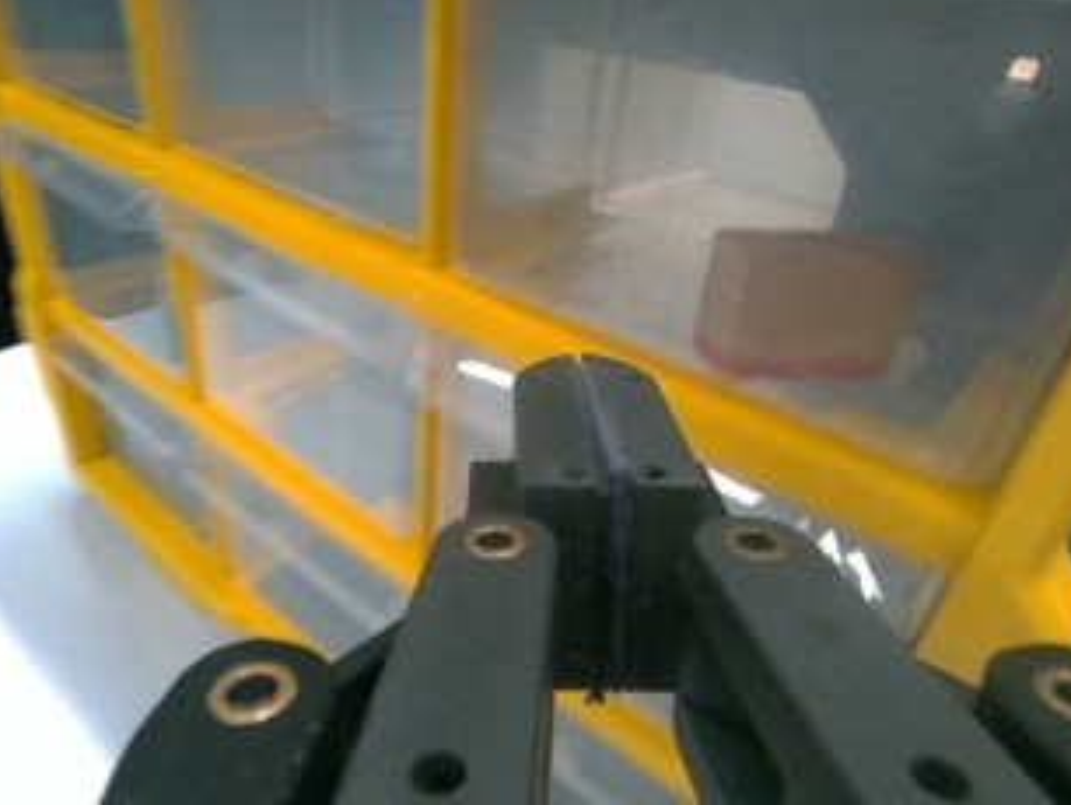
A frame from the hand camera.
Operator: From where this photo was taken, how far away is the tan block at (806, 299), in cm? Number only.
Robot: 12.1
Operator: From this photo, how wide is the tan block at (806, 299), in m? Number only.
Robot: 0.024
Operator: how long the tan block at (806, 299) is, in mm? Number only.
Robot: 34
